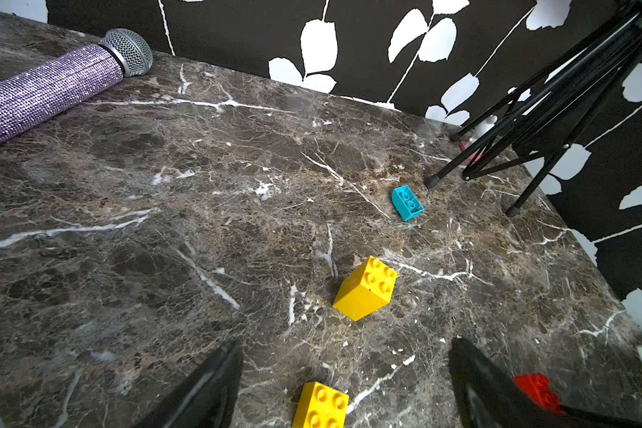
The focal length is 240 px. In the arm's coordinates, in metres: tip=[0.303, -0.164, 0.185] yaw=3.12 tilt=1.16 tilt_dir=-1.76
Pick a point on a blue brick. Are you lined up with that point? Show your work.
Blue brick: at (407, 204)
Where the gripper would land if lowered straight down: (273, 384)
Gap right in the image ~ 0.166 m
Gap up in the image ~ 0.224 m
Image right, in the arm's axes = (cos(yaw), sin(yaw)) = (cos(3.12), sin(3.12)) = (-1.000, 0.022)
Image up, in the arm's axes = (-sin(yaw), cos(yaw)) = (-0.022, -1.000)
Move = gap right * image right + gap up * image up = 0.166 * (-1.000, 0.022) + 0.224 * (-0.022, -1.000) = (-0.171, -0.220) m
Target = tip + move = (0.303, -0.164) + (-0.171, -0.220) = (0.132, -0.384) m
Distance to move = sqrt((-0.171)**2 + (-0.220)**2) = 0.279 m
Lined up (within 0.02 m)? 0.279 >= 0.02, so no
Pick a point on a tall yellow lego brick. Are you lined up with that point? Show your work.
Tall yellow lego brick: at (365, 290)
Where the gripper would land if lowered straight down: (273, 384)
Gap right in the image ~ 0.062 m
Gap up in the image ~ 0.063 m
Image right, in the arm's axes = (cos(yaw), sin(yaw)) = (cos(3.12), sin(3.12)) = (-1.000, 0.022)
Image up, in the arm's axes = (-sin(yaw), cos(yaw)) = (-0.022, -1.000)
Move = gap right * image right + gap up * image up = 0.062 * (-1.000, 0.022) + 0.063 * (-0.022, -1.000) = (-0.063, -0.062) m
Target = tip + move = (0.303, -0.164) + (-0.063, -0.062) = (0.240, -0.226) m
Distance to move = sqrt((-0.063)**2 + (-0.062)**2) = 0.088 m
Lined up (within 0.02 m)? 0.088 >= 0.02, so no
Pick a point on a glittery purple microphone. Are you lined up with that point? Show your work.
Glittery purple microphone: at (56, 85)
Where the gripper would land if lowered straight down: (273, 384)
Gap right in the image ~ -0.270 m
Gap up in the image ~ 0.235 m
Image right, in the arm's axes = (cos(yaw), sin(yaw)) = (cos(3.12), sin(3.12)) = (-1.000, 0.022)
Image up, in the arm's axes = (-sin(yaw), cos(yaw)) = (-0.022, -1.000)
Move = gap right * image right + gap up * image up = -0.270 * (-1.000, 0.022) + 0.235 * (-0.022, -1.000) = (0.265, -0.241) m
Target = tip + move = (0.303, -0.164) + (0.265, -0.241) = (0.568, -0.405) m
Distance to move = sqrt(0.265**2 + (-0.241)**2) = 0.358 m
Lined up (within 0.02 m)? 0.358 >= 0.02, so no
